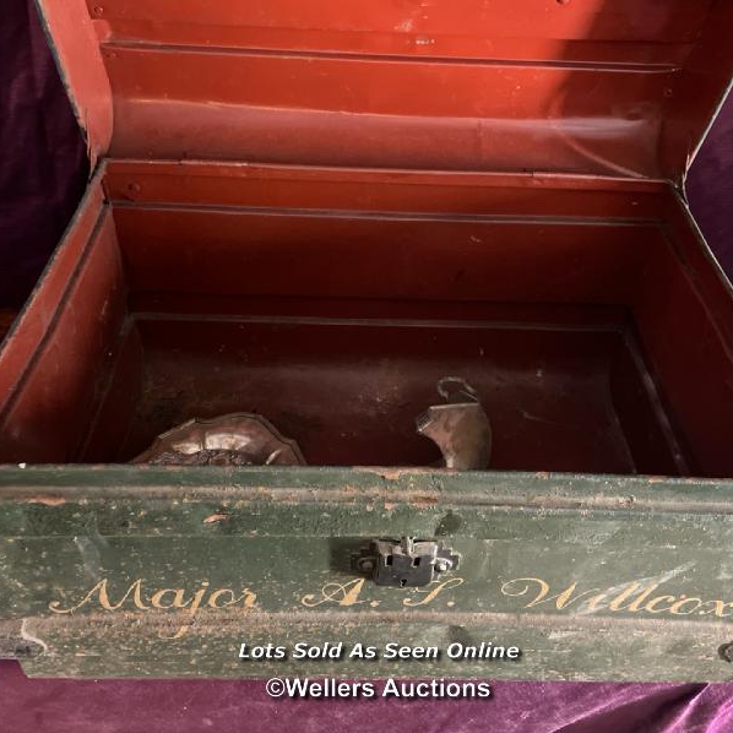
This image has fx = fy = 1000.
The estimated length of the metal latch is 0.077 m.
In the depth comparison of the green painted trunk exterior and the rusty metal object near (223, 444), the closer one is the green painted trunk exterior.
